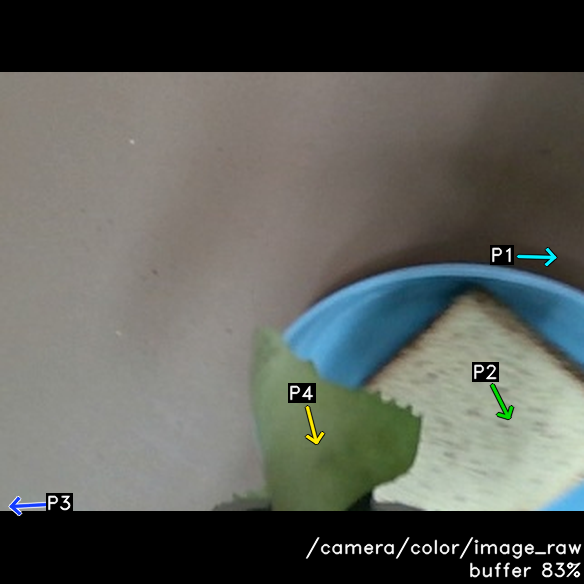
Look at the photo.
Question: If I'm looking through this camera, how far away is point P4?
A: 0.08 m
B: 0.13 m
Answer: B

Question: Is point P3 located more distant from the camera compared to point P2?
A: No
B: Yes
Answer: B

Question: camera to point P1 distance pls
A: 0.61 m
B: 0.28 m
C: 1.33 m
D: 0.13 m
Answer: B

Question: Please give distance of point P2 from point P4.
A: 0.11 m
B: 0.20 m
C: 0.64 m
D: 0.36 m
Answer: B

